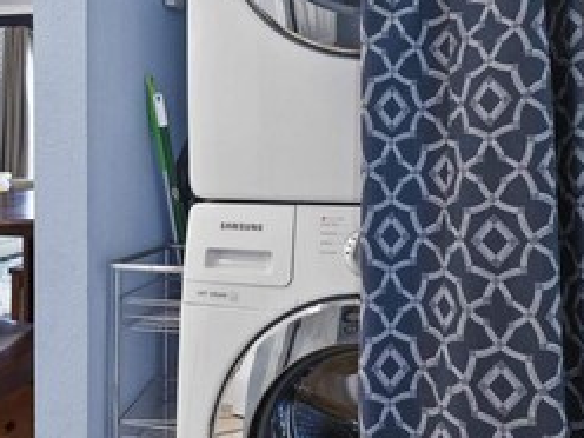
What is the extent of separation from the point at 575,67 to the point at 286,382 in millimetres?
739

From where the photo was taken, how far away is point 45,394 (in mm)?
1568

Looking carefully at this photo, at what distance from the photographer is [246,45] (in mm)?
1285

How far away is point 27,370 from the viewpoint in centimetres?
167

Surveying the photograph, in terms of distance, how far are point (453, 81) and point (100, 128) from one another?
81 cm

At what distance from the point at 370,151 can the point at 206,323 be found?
0.47 meters

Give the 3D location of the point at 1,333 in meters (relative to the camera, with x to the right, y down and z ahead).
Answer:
(-0.72, 0.27, 1.76)

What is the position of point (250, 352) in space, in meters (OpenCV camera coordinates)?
(-0.08, 0.23, 1.32)

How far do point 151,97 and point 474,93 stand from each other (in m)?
0.96

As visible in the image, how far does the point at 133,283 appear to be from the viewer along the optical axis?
1658 millimetres

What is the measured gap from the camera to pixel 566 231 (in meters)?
1.06

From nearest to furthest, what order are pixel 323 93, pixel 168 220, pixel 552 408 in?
pixel 552 408 < pixel 323 93 < pixel 168 220

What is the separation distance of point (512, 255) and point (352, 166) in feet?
1.16

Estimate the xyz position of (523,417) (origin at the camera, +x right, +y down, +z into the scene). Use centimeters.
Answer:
(32, 27, 104)

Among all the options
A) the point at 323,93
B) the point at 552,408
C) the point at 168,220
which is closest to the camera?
the point at 552,408

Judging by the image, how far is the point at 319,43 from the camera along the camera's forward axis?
4.13ft

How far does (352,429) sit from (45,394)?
657mm

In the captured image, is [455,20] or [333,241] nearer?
[455,20]

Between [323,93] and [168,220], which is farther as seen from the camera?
[168,220]

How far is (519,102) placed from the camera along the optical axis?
996mm

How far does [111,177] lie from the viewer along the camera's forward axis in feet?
5.20

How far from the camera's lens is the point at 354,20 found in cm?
124

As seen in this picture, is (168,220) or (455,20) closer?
(455,20)
